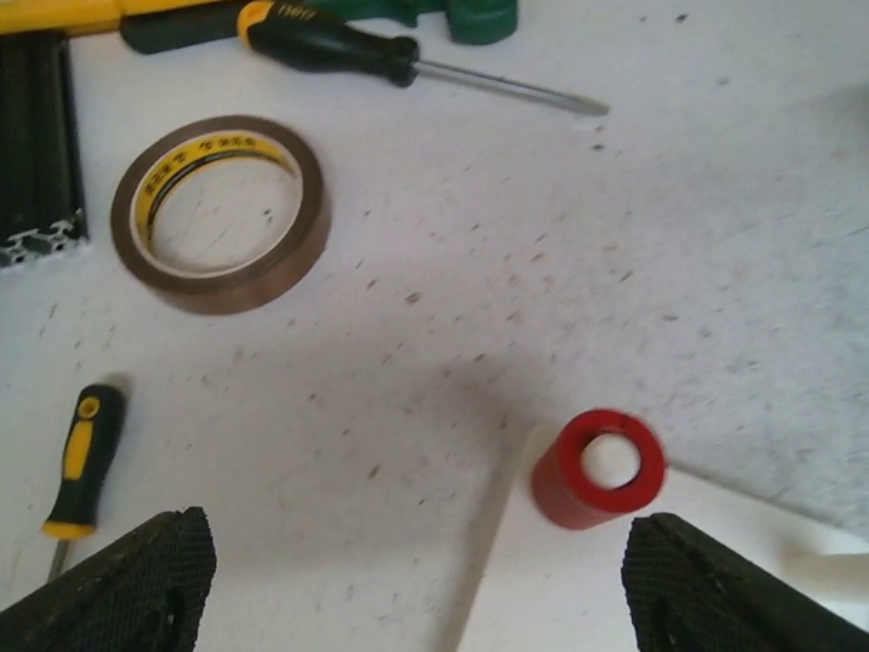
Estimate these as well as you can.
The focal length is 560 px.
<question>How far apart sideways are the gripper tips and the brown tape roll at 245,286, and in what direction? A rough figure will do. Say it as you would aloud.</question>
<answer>left: three inches</answer>
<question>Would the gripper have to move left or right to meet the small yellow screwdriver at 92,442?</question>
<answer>left</answer>
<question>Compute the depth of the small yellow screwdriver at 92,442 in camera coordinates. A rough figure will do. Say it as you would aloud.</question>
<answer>nine inches</answer>
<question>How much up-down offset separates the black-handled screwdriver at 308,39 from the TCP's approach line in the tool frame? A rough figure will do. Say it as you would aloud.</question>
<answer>up: four inches</answer>
